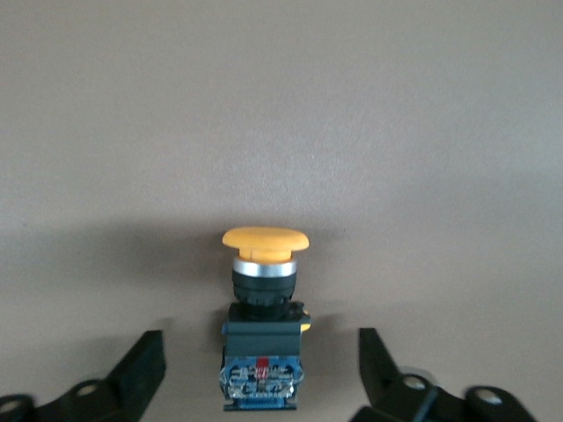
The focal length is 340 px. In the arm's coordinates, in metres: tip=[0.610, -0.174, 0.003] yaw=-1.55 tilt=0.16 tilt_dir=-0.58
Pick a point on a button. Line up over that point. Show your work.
Button: pixel (263, 308)
Spot straight below the gripper: (260, 336)
Error right in the image ≈ 0.000 m
Error up in the image ≈ 0.017 m
Image right, in the arm's axes = (cos(yaw), sin(yaw)) = (cos(-1.55), sin(-1.55)) = (0.021, -1.000)
Image up, in the arm's axes = (-sin(yaw), cos(yaw)) = (1.000, 0.021)
Move = error right * image right + error up * image up = 0.000 * (0.021, -1.000) + 0.017 * (1.000, 0.021) = (0.017, 0.000) m
Target = tip + move = (0.610, -0.174) + (0.017, 0.000) = (0.627, -0.174) m
Distance to move = sqrt(0.017^2 + 0.000^2) = 0.017 m
Lined up before moving (within 0.02 m)? 0.017 < 0.02, so yes
